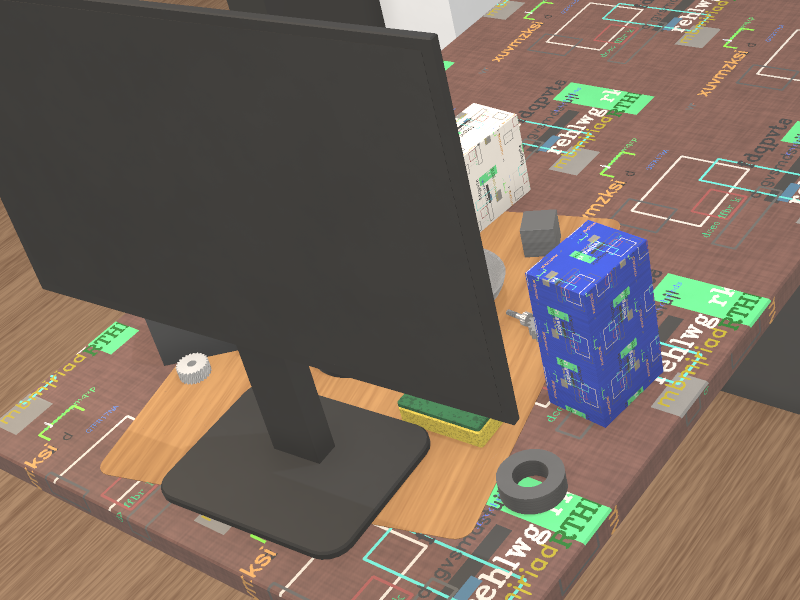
**Question:** Do you know how wide the roll of tape seen at (537,494) is? I need it in cm.
**Answer:** 5.8

**Question:** I'm about to grab the box seen at (596,321). How wide is it? I need it in cm.
**Answer:** 11.1

**Question:** What would the box seen at (596,321) measure tip to tip? I need it in cm.
**Answer:** 18.3

**Question:** the depth at the monitor? I need it in cm.
**Answer:** 106.9

**Question:** What's farther from the viewpoint: the roll of tape seen at (537,494) or the block seen at (539,232)?
**Answer:** block

